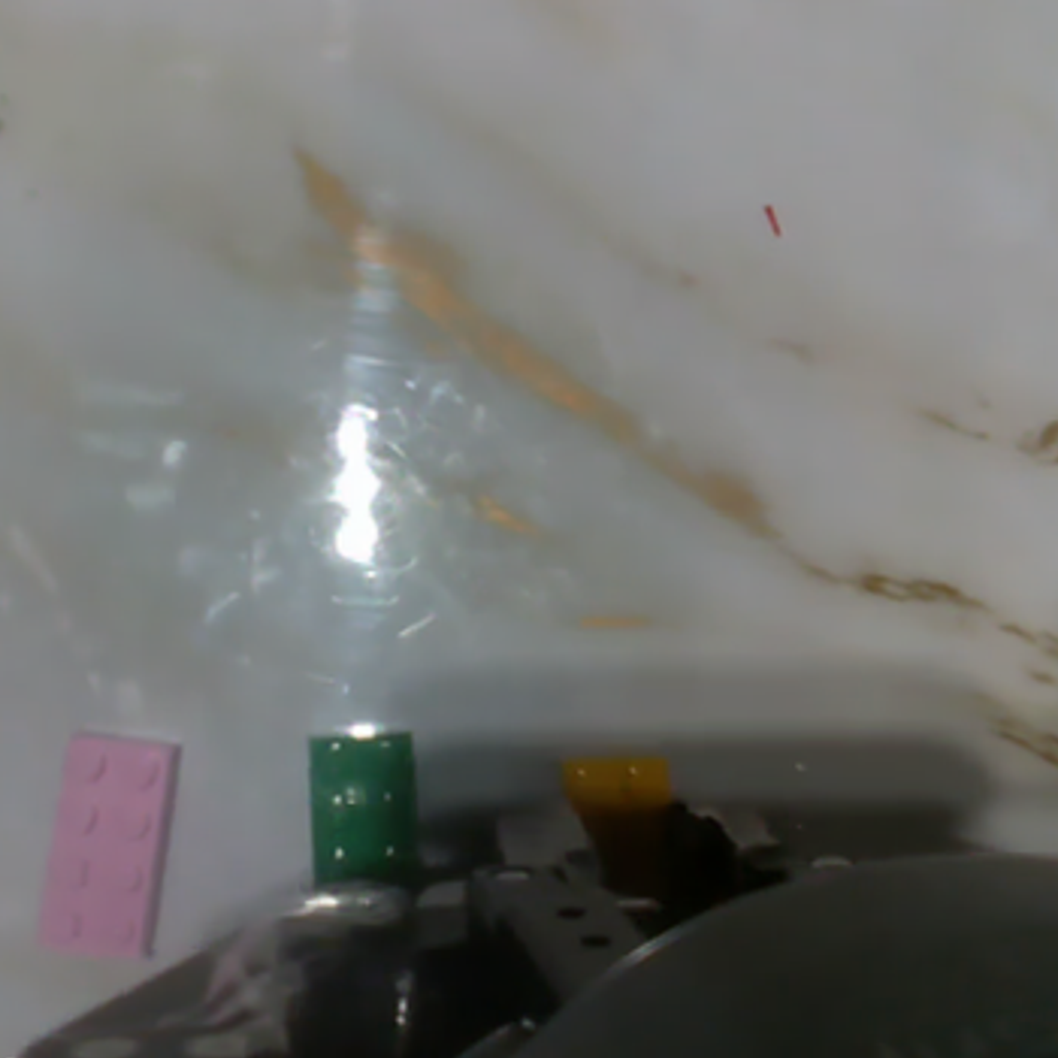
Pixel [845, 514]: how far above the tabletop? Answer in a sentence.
It's 0.000 m up.
